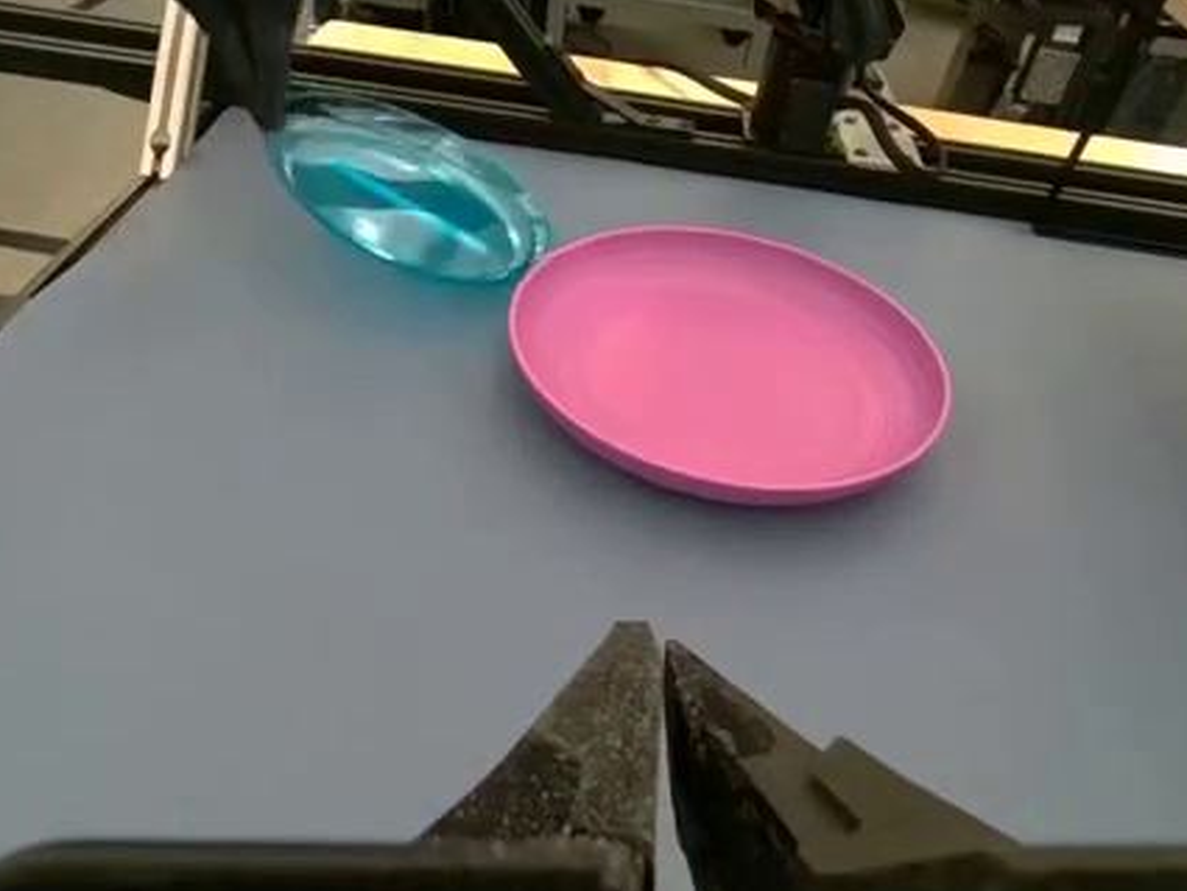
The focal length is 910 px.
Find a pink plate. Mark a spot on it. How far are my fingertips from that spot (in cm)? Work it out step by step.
Where the fingertips would meet: pixel (645, 657), depth ≈ 10.9 cm
Pink plate: pixel (716, 356), depth ≈ 42.2 cm
Forward = object depth - fingertip depth = 42.2 - 10.9 = 31.3 cm
Right of the fingertips ≈ 6.3 cm
Down from the fingertips ≈ -8.6 cm
Straight-line distance = sqrt(forward^2 + right^2 + down^2) = sqrt(31.3^2 + 6.3^2 + (-8.6)^2) = 33.1 cm
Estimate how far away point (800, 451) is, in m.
0.376
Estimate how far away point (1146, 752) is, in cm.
29.2
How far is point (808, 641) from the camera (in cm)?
31.1
